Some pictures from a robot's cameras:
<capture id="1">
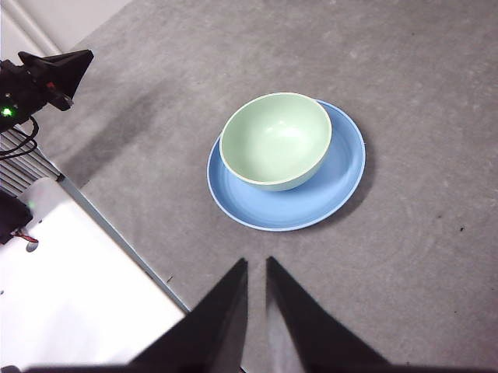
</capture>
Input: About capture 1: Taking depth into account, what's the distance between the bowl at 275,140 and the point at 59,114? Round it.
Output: About 41 cm.
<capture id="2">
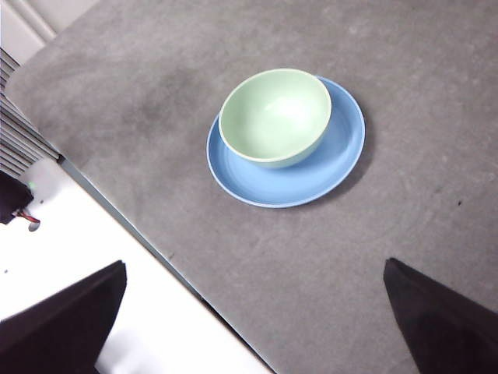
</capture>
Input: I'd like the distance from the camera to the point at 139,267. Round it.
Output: About 43 cm.
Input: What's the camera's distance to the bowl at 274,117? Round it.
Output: About 47 cm.
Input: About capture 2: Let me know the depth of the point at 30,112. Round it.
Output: About 62 cm.
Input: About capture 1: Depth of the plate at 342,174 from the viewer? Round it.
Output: About 43 cm.
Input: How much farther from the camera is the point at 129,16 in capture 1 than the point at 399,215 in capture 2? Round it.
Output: 35 cm.
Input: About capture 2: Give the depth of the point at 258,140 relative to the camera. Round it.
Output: About 46 cm.
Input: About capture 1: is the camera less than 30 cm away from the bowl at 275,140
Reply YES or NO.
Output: NO.
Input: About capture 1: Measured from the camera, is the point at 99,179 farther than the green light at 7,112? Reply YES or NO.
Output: YES.
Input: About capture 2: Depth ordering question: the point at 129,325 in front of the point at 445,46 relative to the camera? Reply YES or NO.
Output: YES.
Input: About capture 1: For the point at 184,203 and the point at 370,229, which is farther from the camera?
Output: The point at 184,203.
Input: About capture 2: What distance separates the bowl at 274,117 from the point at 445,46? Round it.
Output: About 25 cm.
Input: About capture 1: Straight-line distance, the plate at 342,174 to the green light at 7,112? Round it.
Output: About 41 cm.
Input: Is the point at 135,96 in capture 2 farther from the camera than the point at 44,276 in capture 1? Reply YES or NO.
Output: YES.
